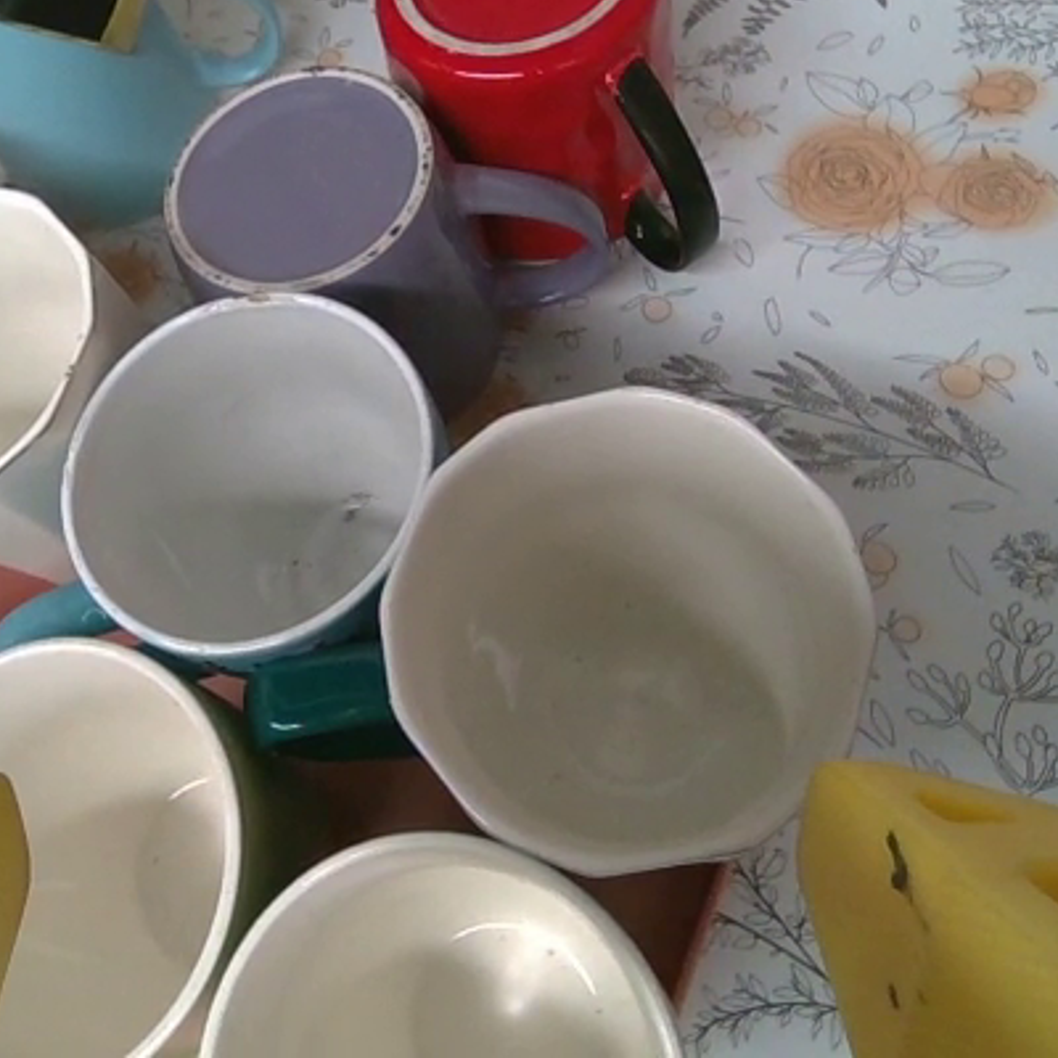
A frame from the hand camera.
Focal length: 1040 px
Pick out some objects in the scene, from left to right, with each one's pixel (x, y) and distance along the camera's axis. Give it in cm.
purple mug: [337, 183], 26.7 cm
white mug: [411, 945], 24.5 cm
white mug: [625, 630], 26.8 cm

